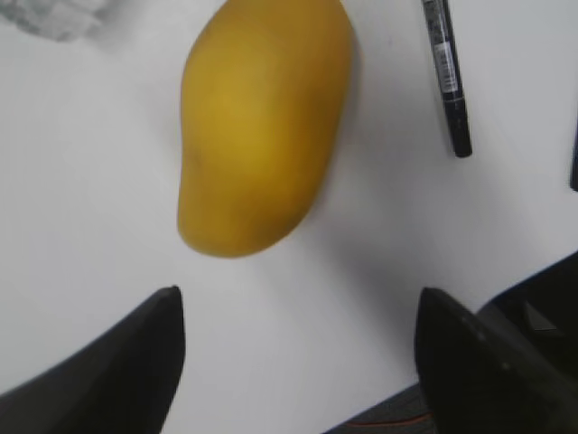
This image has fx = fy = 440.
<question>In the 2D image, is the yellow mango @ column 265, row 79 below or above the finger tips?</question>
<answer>In the 2D image, the yellow mango @ column 265, row 79 is above the finger tips.</answer>
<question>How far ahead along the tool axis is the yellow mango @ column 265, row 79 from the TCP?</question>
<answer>About 5.8 cm along the axis.</answer>
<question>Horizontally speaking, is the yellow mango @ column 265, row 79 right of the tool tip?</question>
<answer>no</answer>
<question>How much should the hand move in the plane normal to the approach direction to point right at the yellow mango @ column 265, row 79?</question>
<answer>Move 1.1 cm left and 6.0 cm up.</answer>
